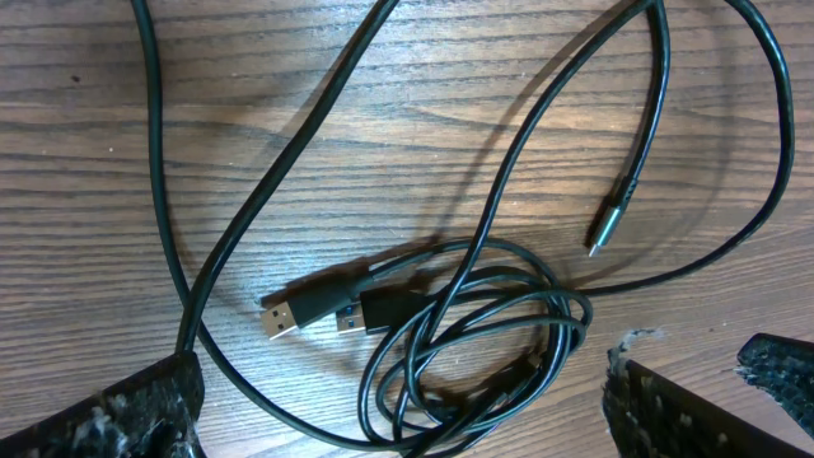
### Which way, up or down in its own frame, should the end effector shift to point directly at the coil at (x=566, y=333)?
Down.

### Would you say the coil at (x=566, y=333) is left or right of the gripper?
Right.

